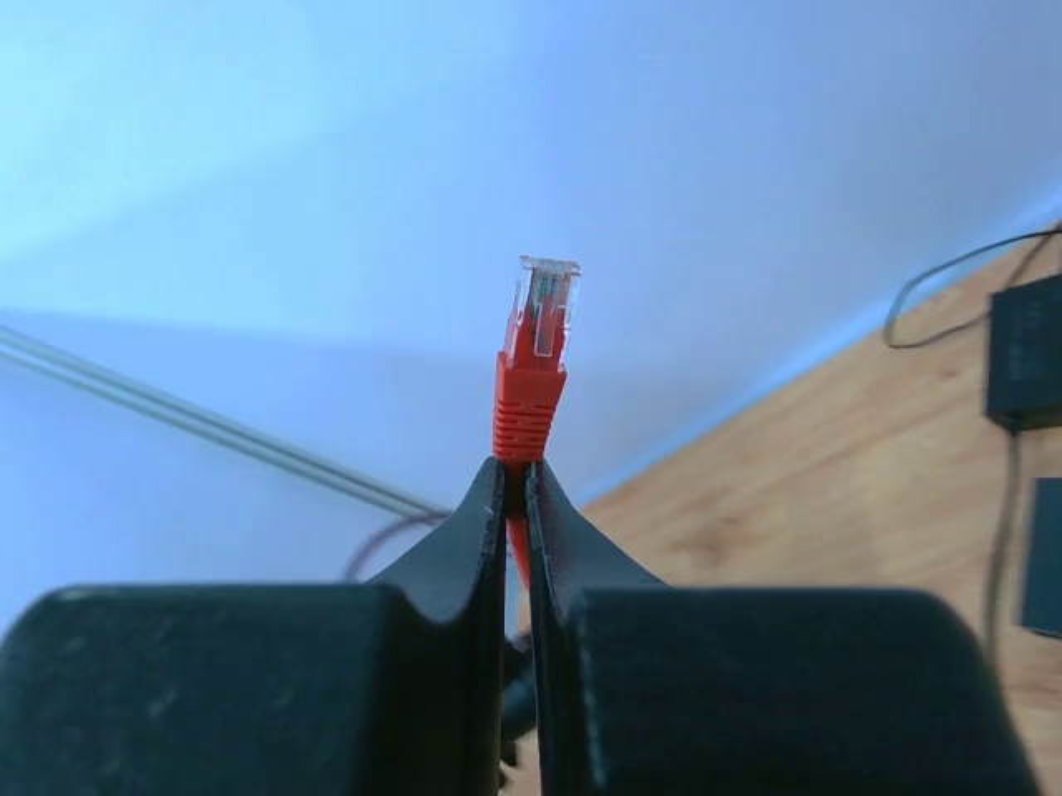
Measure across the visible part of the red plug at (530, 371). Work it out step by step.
Actual size ≈ 5.9 cm
Edge pixels: (507, 536), (546, 259)
Size in the image = √((546 - 507)² + (536 - 259)²) = 280 px
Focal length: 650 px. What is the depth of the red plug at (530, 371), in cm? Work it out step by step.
Distance = focal length × actual size / size in the image = 650 × 5.9 / 280 = 13.7 cm
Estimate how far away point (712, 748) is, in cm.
3.0
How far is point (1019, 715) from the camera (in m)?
0.398
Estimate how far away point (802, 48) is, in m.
0.455
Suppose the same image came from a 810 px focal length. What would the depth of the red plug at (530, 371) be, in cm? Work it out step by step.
Distance = focal length × actual size / size in the image = 810 × 5.9 / 280 = 17.1 cm
